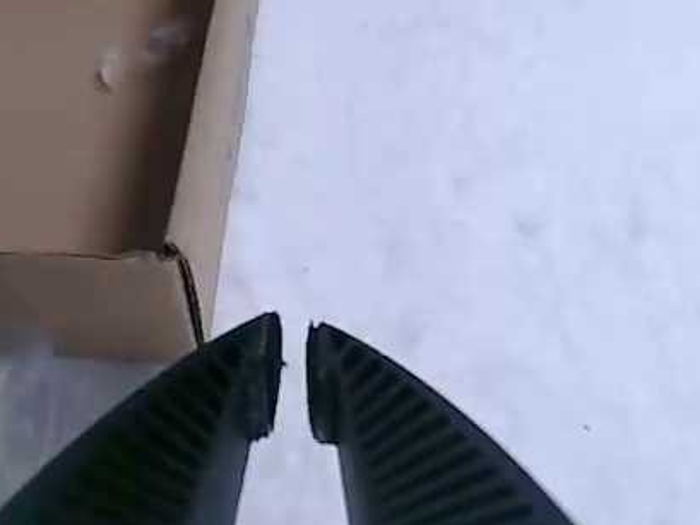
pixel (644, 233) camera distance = 210 mm.
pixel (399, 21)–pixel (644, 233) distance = 97 mm.
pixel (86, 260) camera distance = 132 mm.
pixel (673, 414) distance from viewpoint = 188 mm.
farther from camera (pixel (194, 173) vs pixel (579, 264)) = Pixel (579, 264).
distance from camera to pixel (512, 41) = 239 mm.
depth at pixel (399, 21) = 238 mm.
